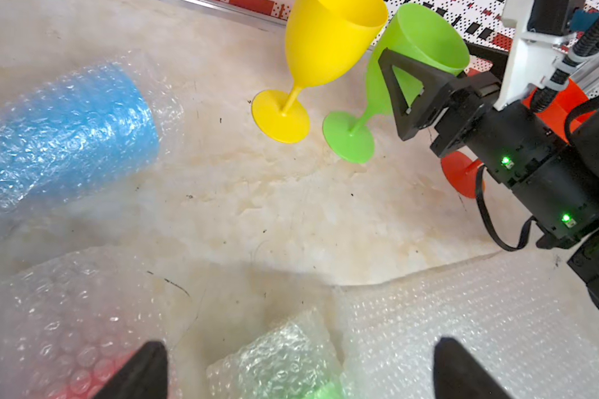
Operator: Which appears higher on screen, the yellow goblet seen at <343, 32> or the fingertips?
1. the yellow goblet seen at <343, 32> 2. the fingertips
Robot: 1
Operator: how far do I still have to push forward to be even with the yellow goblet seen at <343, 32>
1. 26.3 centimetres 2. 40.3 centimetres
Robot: 1
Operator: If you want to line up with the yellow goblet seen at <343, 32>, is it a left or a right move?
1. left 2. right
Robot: 2
